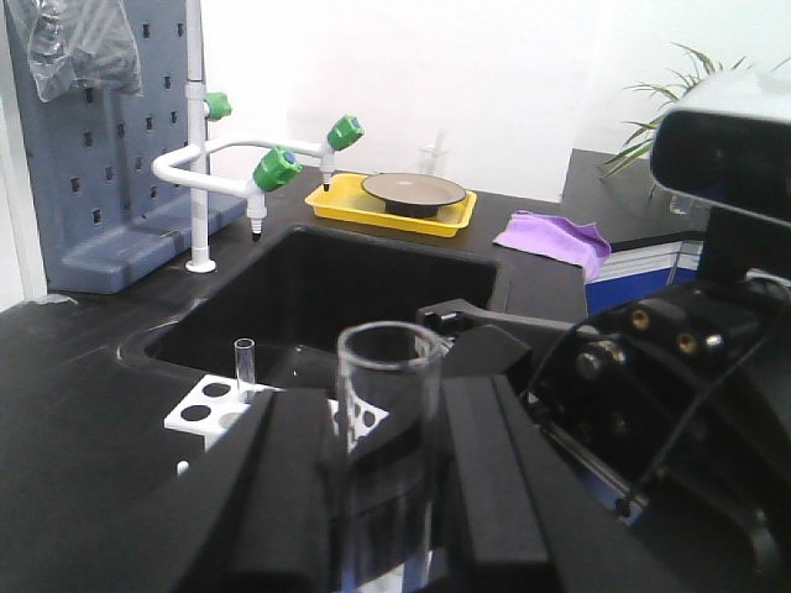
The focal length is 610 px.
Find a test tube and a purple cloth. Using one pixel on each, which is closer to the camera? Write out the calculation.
Test tube: pixel (242, 346), depth ≈ 49.3 cm
Purple cloth: pixel (553, 237), depth ≈ 120.6 cm
Comparison: 49.3 < 120.6
Closer: test tube
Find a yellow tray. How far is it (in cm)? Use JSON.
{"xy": [347, 203], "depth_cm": 127.9}
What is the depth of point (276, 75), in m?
1.474
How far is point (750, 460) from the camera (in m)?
0.163
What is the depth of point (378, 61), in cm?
144.3
